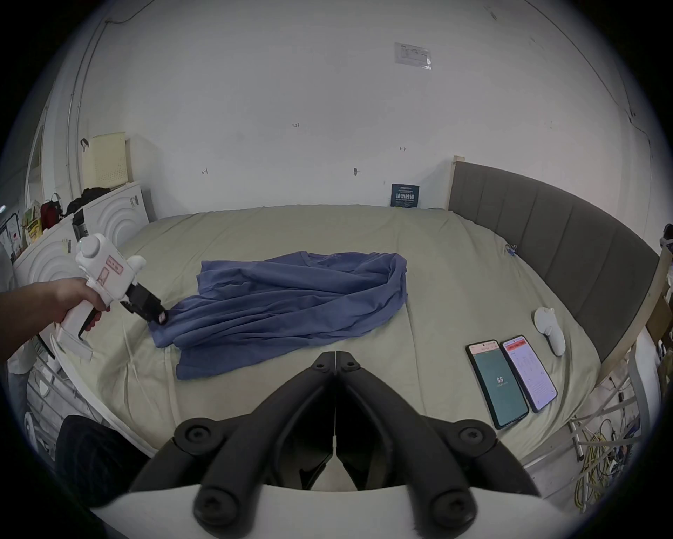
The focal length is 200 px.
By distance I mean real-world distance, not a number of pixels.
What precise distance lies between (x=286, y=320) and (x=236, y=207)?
1114mm

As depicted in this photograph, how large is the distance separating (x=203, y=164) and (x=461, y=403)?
1.586m

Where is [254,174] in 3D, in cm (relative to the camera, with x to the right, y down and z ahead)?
(-49.9, -57.8, 105.2)

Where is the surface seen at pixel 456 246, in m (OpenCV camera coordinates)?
(0.403, -0.079, 0.587)

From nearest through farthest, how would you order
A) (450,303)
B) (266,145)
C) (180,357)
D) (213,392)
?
(213,392)
(180,357)
(450,303)
(266,145)

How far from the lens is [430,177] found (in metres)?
1.042

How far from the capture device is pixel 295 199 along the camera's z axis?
3.740ft

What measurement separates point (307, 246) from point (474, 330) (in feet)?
1.610

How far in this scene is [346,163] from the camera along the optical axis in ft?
3.380

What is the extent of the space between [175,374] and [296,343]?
0.221 meters

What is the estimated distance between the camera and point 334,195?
112.9 cm

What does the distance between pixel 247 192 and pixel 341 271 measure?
3.230 feet

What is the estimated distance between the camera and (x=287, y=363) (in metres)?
0.277

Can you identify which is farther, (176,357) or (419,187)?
(419,187)

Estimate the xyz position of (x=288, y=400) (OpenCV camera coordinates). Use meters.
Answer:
(-0.018, 0.049, 0.064)

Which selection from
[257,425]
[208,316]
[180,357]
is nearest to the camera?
[257,425]

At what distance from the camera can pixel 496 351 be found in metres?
0.266

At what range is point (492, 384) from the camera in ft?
0.710

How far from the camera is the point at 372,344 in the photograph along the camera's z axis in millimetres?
309

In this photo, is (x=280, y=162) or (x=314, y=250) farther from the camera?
(x=280, y=162)

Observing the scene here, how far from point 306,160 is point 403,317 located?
3.350ft

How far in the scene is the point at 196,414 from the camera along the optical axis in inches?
7.21

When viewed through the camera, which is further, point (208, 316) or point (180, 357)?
point (208, 316)
